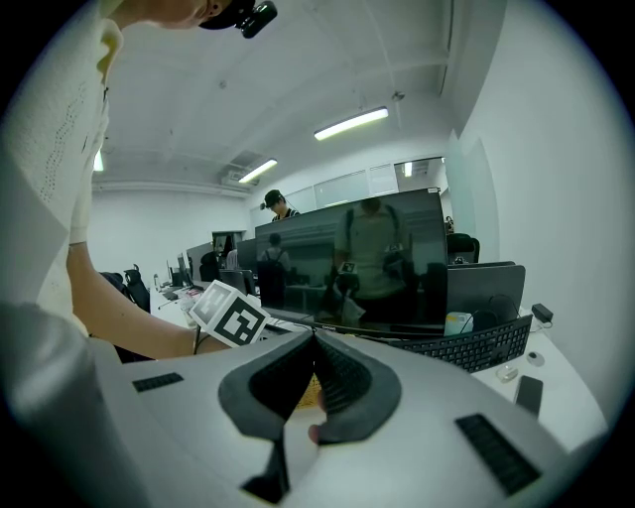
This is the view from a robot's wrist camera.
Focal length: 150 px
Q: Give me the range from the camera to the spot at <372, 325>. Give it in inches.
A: It's roughly 14.2 in from the lens.
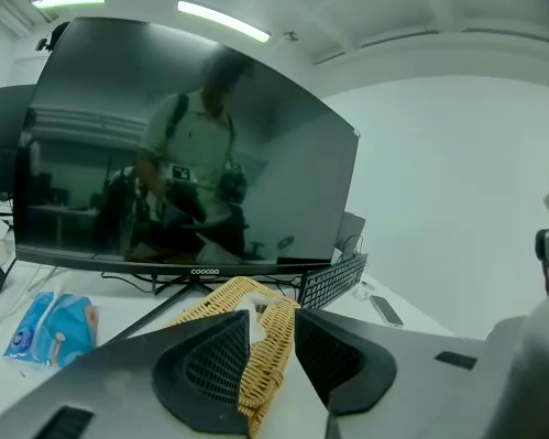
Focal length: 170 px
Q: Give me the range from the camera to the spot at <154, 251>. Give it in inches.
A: It's roughly 7.7 in from the lens.
